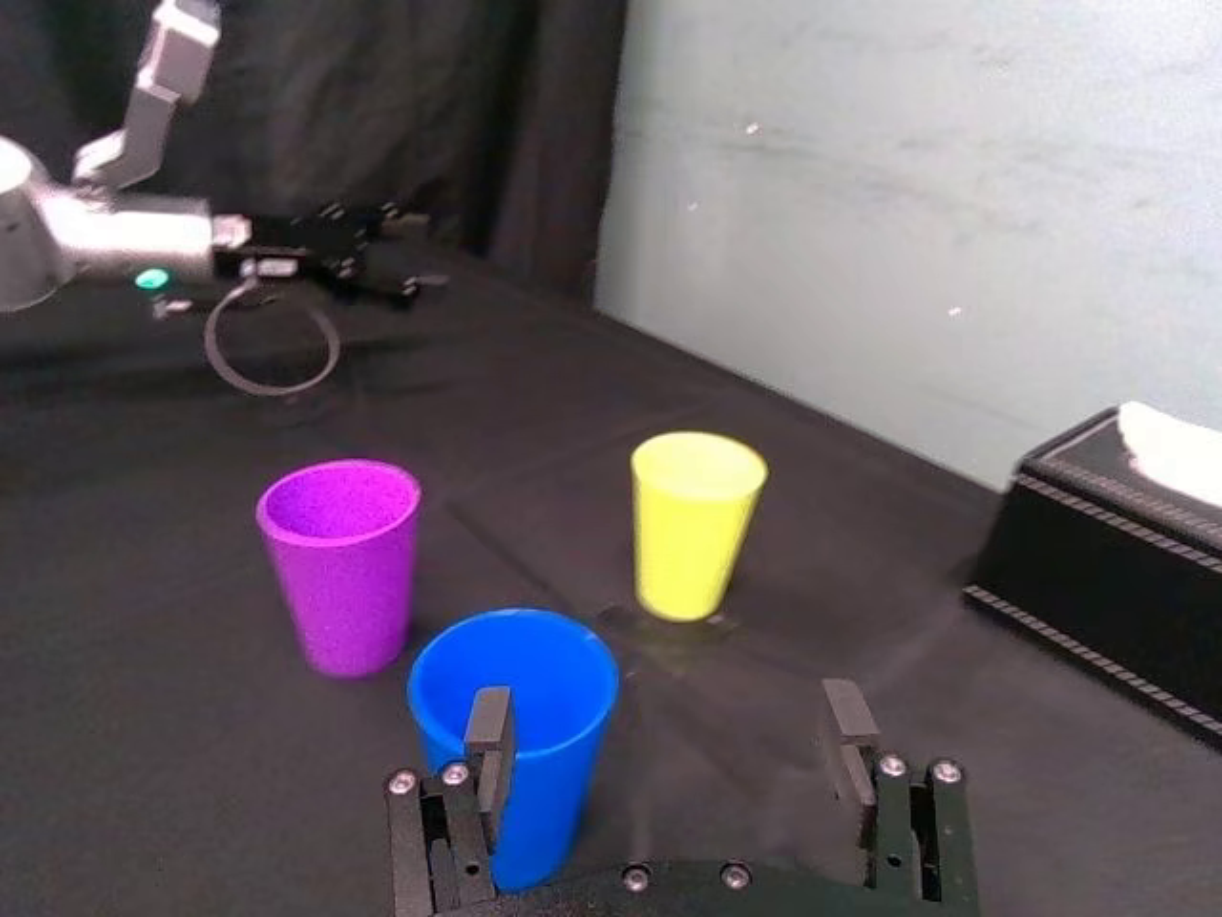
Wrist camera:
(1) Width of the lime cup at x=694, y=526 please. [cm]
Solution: approximately 5.6 cm
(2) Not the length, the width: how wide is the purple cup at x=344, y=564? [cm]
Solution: approximately 5.5 cm
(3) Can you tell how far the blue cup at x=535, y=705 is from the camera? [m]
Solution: approximately 0.279 m
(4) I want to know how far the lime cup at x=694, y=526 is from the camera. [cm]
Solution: approximately 35.1 cm
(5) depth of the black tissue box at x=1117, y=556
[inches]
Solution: approximately 13.9 in
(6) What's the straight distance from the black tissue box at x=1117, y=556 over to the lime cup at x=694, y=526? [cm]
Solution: approximately 20.2 cm
